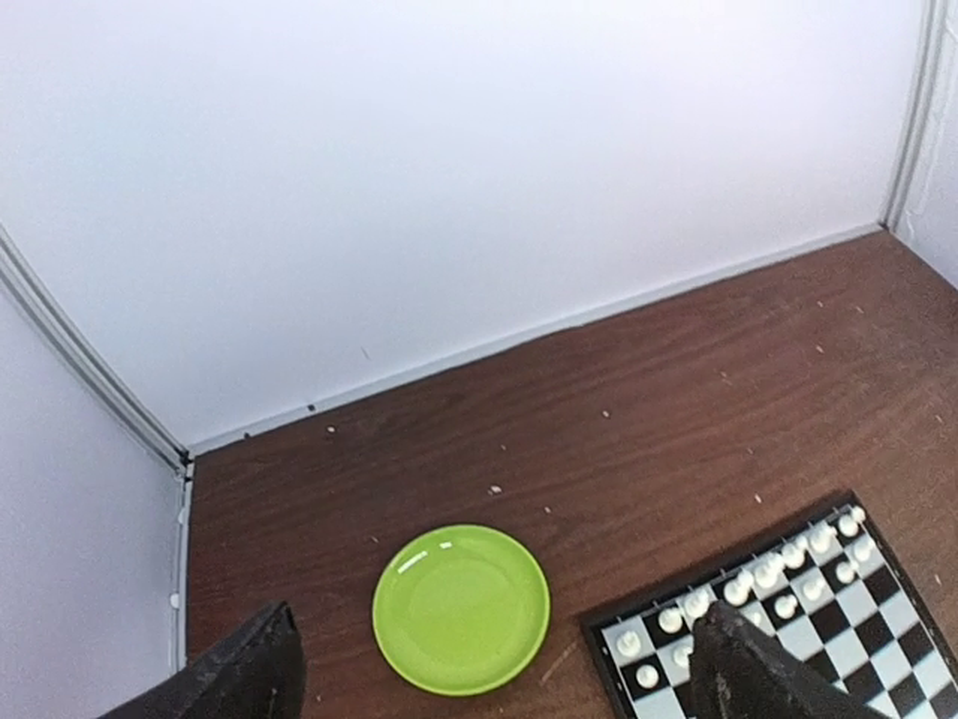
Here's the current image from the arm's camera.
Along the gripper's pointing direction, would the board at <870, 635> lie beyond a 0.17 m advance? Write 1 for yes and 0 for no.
0

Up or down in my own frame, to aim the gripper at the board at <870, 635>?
To aim directly at the board at <870, 635>, the end effector must shift, in its own frame, down.

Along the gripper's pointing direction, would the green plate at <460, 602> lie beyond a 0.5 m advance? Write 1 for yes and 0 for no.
0

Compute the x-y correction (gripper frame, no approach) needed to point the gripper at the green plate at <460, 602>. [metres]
Shift 0.031 m to the left and 0.256 m down.

